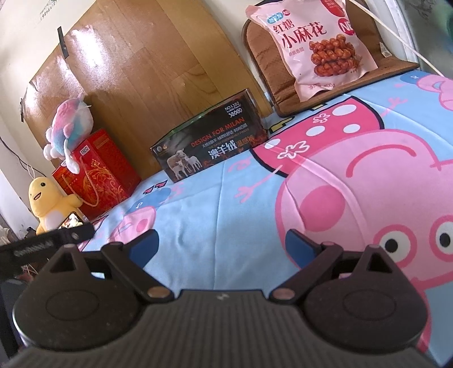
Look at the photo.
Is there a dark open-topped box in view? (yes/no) yes
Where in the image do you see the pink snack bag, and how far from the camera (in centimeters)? (x=314, y=48), 31 centimeters
